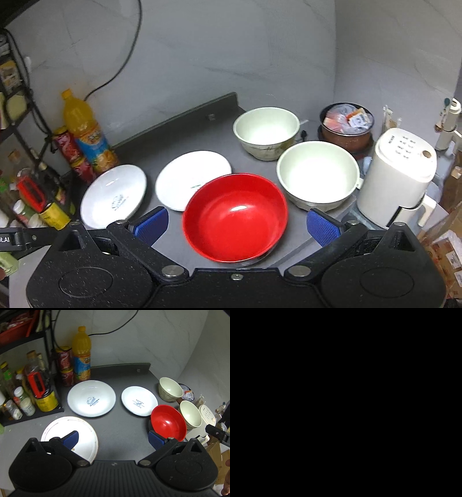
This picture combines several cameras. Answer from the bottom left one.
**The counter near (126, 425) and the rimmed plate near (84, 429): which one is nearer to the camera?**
Should be the rimmed plate.

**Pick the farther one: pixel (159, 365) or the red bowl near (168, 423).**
Pixel (159, 365) is further.

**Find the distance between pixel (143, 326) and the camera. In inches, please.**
16.7 inches, roughly.

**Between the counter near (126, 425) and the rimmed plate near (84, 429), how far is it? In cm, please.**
That's roughly 16.2 centimeters.

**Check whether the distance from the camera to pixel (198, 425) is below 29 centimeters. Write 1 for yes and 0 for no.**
0

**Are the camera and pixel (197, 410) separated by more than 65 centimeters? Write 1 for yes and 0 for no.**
0

